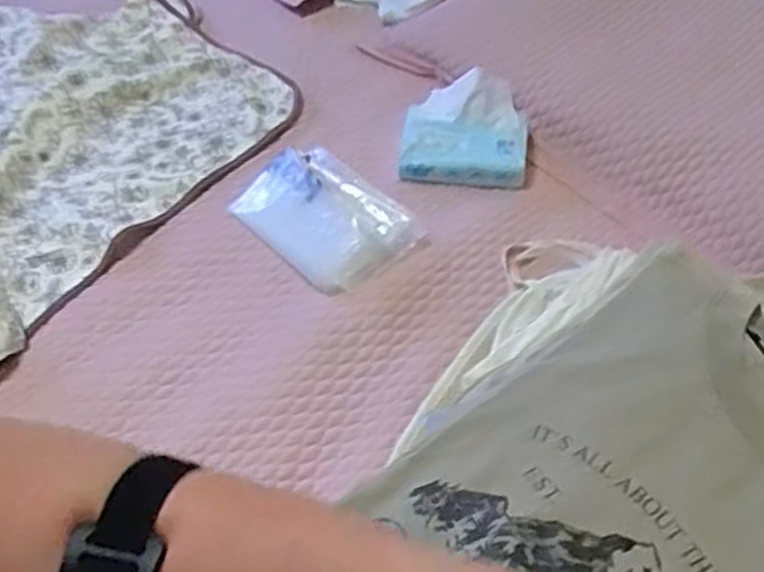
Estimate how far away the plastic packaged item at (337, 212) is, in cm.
78.8
